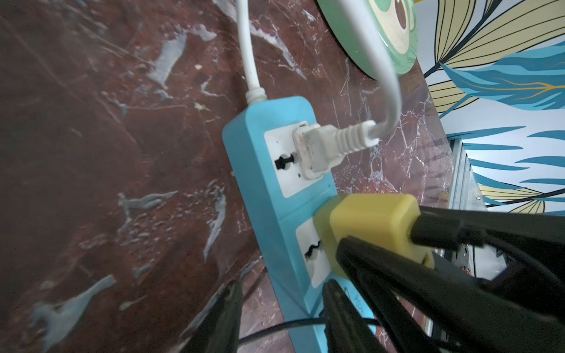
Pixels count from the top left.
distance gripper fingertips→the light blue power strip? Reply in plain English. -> Something like 3.3 centimeters.
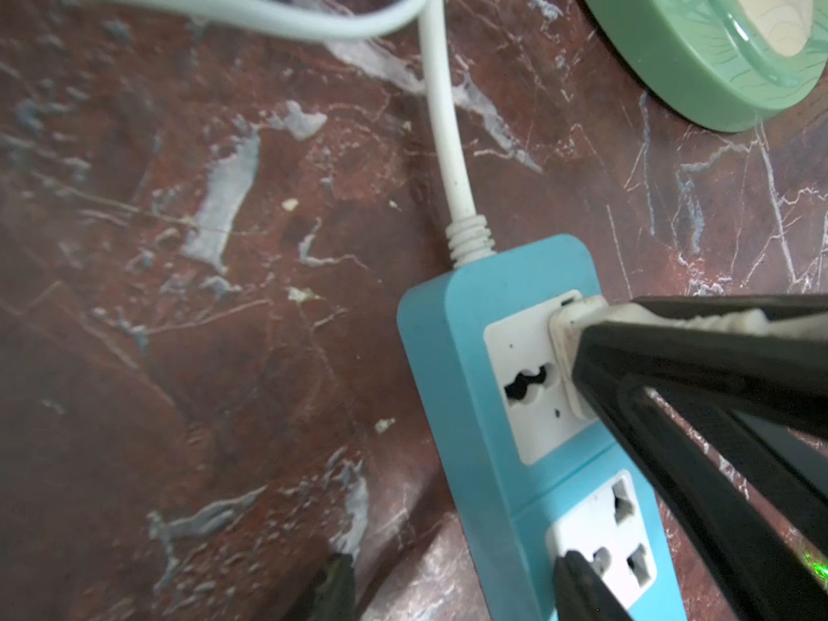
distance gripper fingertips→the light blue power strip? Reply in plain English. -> Something like 2.2 centimeters.
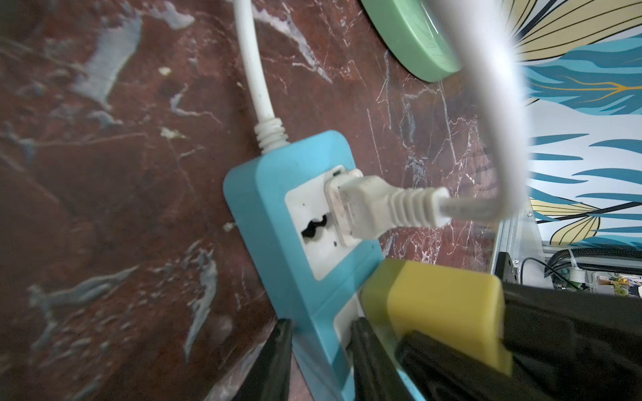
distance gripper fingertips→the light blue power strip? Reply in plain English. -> Something like 2.1 centimeters.
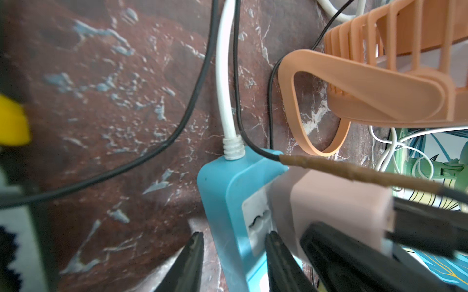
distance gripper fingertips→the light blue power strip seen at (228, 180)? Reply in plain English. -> Something like 3.8 centimeters.
